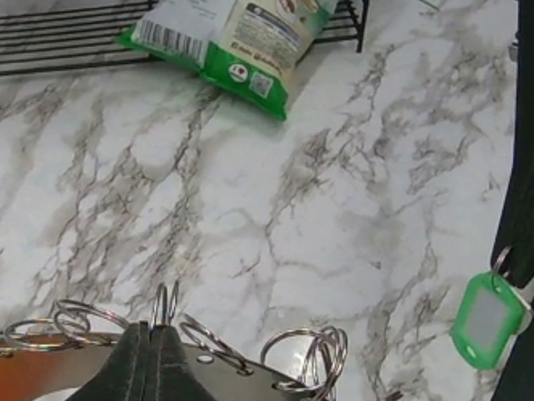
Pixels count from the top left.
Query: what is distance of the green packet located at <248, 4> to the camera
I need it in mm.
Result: The green packet located at <248, 4> sits about 553mm away.
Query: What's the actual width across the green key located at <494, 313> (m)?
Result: Maybe 0.022m.
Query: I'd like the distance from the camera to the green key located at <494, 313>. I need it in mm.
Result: 231mm or so.
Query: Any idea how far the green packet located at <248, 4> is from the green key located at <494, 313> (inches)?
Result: About 16.1in.
